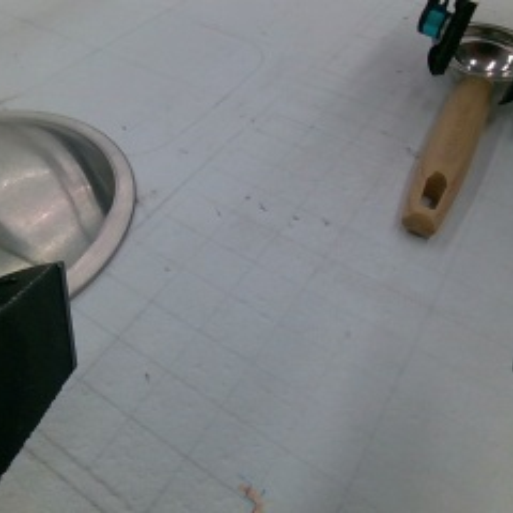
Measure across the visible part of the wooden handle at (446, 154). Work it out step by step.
Physical size ≈ 2.3 cm
Opposite edges: (426, 146), (470, 165)
Size in pixels = sqrt((470 - 426)^2 + (165 - 146)^2) = 48 px
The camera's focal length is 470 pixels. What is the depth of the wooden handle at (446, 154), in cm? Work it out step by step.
Depth = focal length * physical size / size in pixels = 470 * 2.3 / 48 = 22.5 cm
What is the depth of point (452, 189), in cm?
22.0
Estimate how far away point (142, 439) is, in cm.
15.1
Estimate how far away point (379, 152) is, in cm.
25.5
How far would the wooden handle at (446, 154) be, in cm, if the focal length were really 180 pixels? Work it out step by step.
Depth = focal length * physical size / size in pixels = 180 * 2.3 / 48 = 8.6 cm
